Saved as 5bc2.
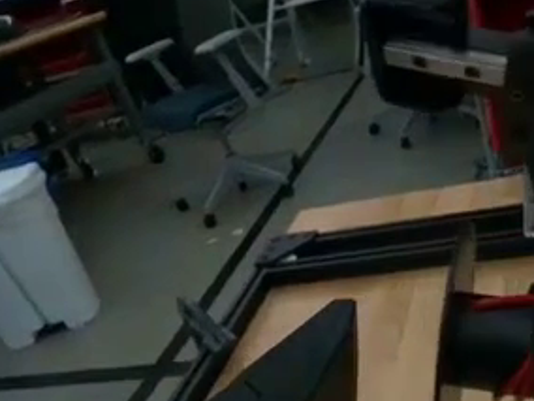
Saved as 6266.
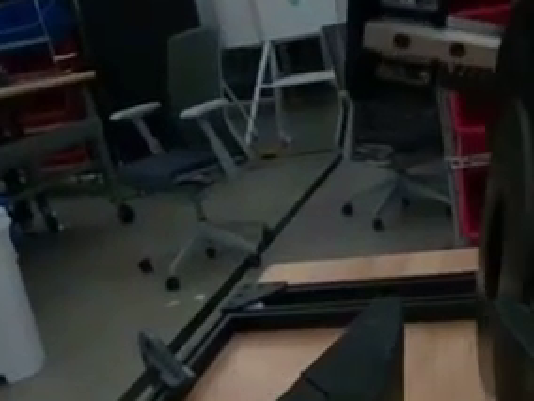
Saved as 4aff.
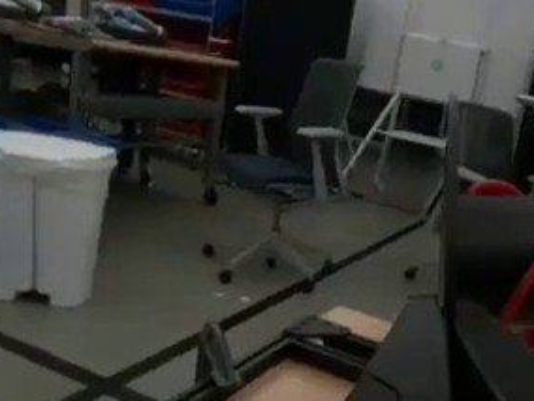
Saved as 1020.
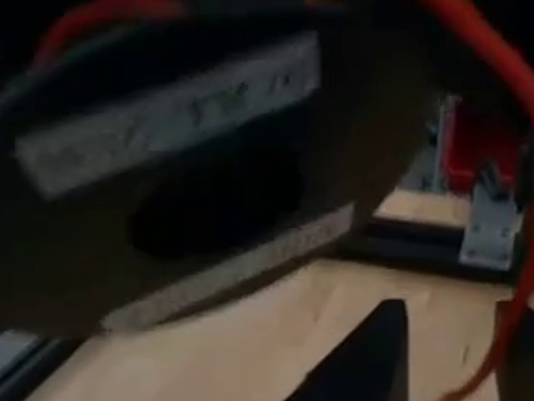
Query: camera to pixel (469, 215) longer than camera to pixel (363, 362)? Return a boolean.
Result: true
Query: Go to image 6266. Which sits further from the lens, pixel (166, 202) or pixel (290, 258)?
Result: pixel (166, 202)
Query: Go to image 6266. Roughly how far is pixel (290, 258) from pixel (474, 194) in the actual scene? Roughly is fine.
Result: 125 centimetres
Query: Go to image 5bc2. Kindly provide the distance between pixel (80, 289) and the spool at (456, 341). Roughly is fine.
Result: 253 centimetres
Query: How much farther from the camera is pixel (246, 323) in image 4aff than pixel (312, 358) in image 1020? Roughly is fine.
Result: 208 centimetres
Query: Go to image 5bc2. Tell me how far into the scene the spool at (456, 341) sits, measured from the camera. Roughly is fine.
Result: 16 centimetres
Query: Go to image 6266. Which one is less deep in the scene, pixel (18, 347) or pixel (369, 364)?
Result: pixel (369, 364)
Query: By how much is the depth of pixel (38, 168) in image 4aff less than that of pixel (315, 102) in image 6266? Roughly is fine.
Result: 269 centimetres
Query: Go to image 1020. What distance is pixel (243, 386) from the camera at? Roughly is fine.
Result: 46 centimetres
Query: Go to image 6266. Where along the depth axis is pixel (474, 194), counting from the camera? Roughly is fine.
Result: 184 centimetres
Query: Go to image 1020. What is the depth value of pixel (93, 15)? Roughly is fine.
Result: 9 centimetres
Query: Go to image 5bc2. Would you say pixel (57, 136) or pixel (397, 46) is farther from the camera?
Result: pixel (57, 136)
